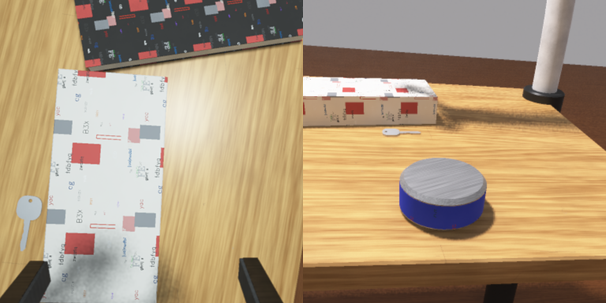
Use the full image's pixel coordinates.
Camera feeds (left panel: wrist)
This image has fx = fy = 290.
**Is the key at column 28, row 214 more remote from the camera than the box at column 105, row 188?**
yes

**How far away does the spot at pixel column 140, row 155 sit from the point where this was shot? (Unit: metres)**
0.266

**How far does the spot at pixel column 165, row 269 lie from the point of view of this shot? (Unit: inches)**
12.0

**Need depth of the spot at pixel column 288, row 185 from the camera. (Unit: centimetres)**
31.2

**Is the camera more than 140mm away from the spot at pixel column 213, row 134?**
yes

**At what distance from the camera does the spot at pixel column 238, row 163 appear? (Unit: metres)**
0.313

